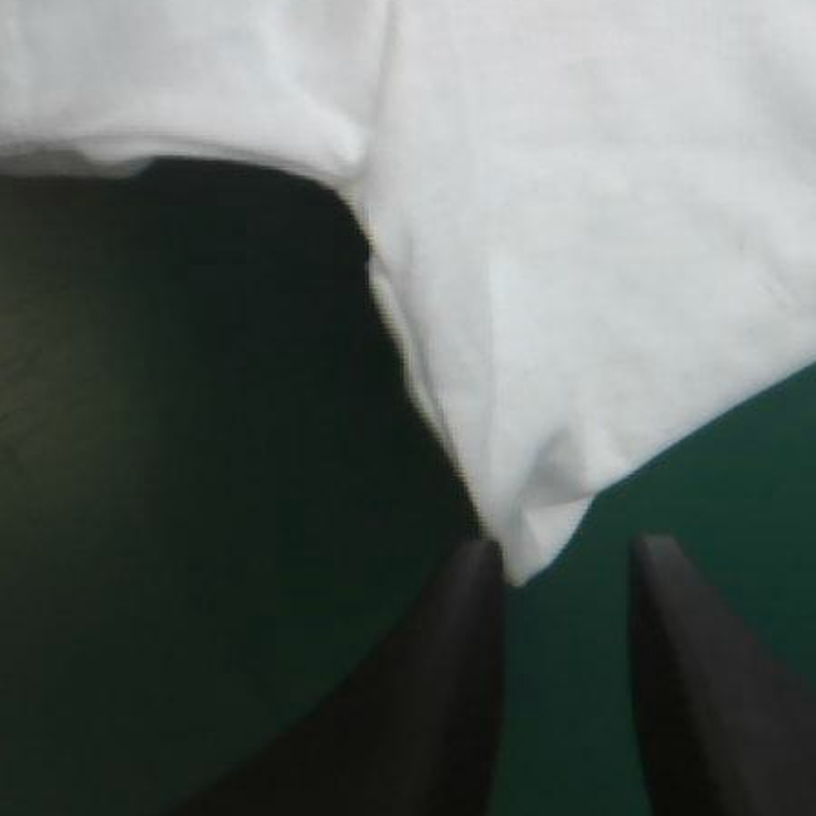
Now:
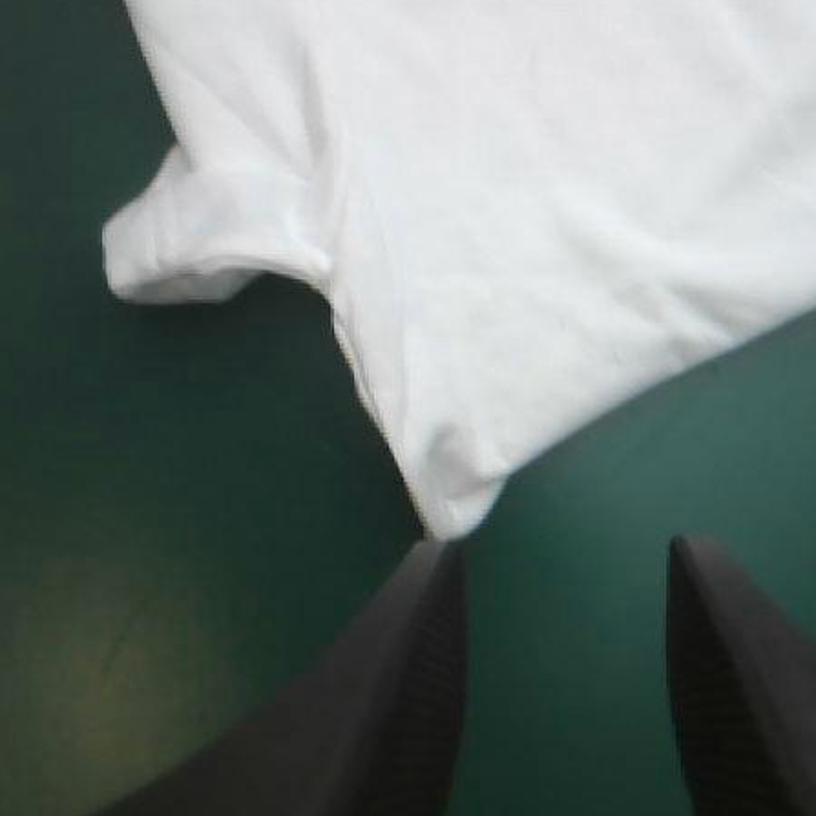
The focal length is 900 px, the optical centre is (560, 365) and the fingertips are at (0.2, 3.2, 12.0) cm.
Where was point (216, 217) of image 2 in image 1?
[120, 37]
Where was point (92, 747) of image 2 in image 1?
out of view
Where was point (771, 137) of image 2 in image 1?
out of view
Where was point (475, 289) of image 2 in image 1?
[602, 173]
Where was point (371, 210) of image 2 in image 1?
[442, 29]
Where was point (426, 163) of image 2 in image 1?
out of view
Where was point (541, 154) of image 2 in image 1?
out of view
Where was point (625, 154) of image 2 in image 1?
out of view
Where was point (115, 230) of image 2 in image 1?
out of view
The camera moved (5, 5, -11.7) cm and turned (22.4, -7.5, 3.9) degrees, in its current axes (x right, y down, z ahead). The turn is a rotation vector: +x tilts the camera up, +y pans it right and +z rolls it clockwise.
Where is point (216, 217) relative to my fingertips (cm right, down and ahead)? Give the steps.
In image 1: (120, 37)
Lens distortion: small
Without the rotation = (120, 37) rotated by (-22.4, 7.5, -3.9) degrees = (270, 433)
Disparity in y = 433 - 217 = 216 px
Pixels from centre = 433 - 365 = 68 px
Depth = (focal length * move down - pixels from centre * move ahead) / disparity = (900 * 5 - 68 * (-11.7)) / 216 = (4500 - (-795.6)) / 216 = 5295.6 / 216 = 24.5 cm
Right of the camera = (x - centre x) * depth / focal length = (216 - 560) * 24.5 / 900 = -9.4 cm
Down from the camera = (y - centre y) * depth / focal length = (217 - 365) * 24.5 / 900 = -4.0 cm
Offset = (right, down, depth) - fingertips = (-9.4, -4.0, 24.5) - (0.2, 3.2, 12.0) = (-9.6, -7.2, 12.5) cm
Between the fingers? no
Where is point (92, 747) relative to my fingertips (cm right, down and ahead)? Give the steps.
In image 1: out of view, so can't triangulate
Estimated depth ≈ 25.3 cm
Right of the camera ≈ -13.0 cm
Down from the camera ≈ 10.6 cm
Offset = (right, down, depth) - fingertips = (-13.0, 10.6, 25.3) - (0.2, 3.2, 12.0) = (-13.2, 7.4, 13.3) cm
Between the fingers? no
